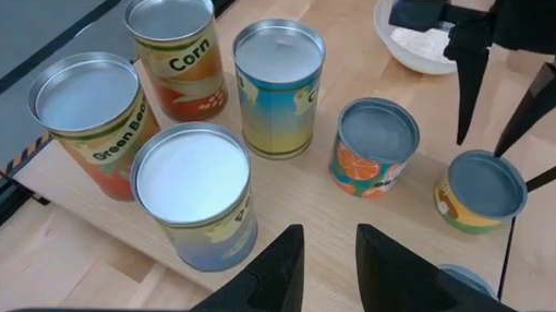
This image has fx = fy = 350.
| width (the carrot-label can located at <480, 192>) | 7.0 cm |
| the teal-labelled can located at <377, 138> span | 8.6 cm |
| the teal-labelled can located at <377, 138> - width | 5.8 cm |
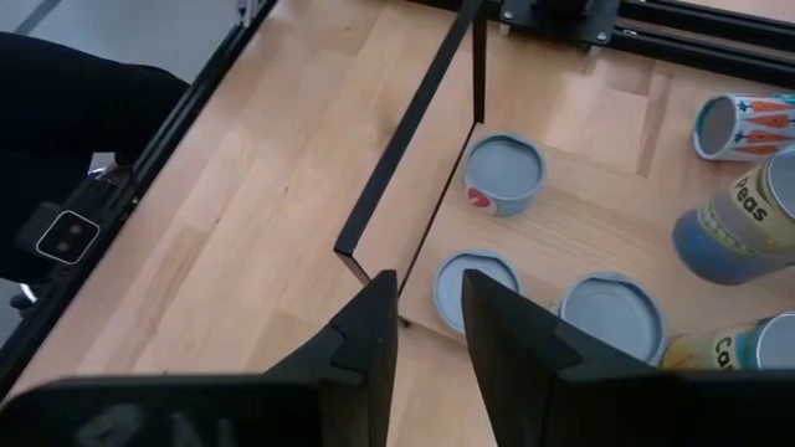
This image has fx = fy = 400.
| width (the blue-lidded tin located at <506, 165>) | 6.3 cm |
